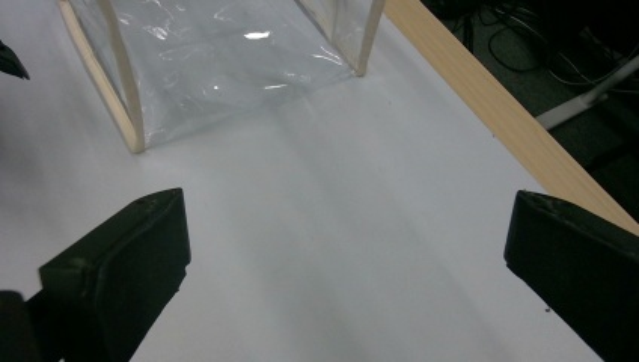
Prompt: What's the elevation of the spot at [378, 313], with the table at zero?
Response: 0.0 centimetres

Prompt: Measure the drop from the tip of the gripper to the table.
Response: 15.8 centimetres

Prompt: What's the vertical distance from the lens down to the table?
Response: 25.8 centimetres

